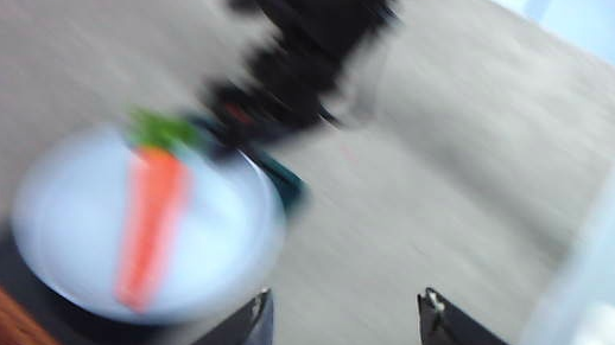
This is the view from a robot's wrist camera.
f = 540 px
Estimate how far from the lens the carrot at (x=158, y=177) is.
about 46.7 centimeters
Is the carrot at (x=158, y=177) on the gripper's right or left side?
left
